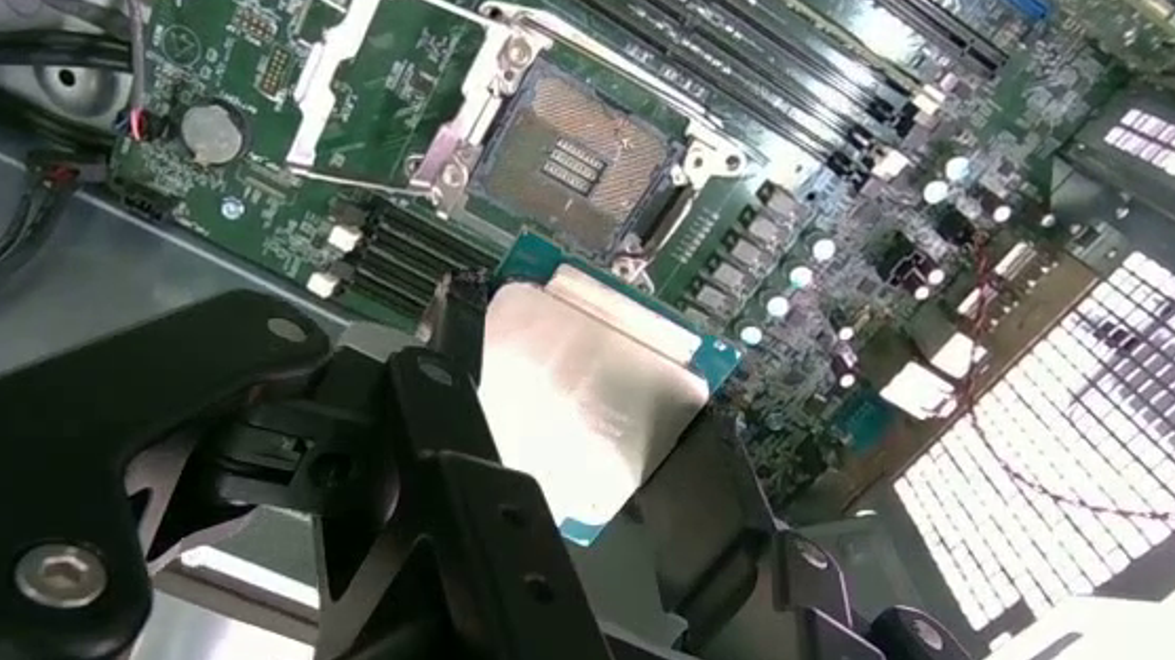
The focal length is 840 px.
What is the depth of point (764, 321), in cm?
32.2
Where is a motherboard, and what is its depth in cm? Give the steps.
Pixel: (783, 129)
Edge pixels: (161, 217), (1051, 217)
Size in the image = 1051 - 161 = 890 px
Real size ≈ 31.9 cm
Distance from the camera = focal length * real size / size in the image = 840 * 31.9 / 890 = 30.1 cm
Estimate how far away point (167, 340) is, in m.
0.094
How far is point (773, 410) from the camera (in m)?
0.345
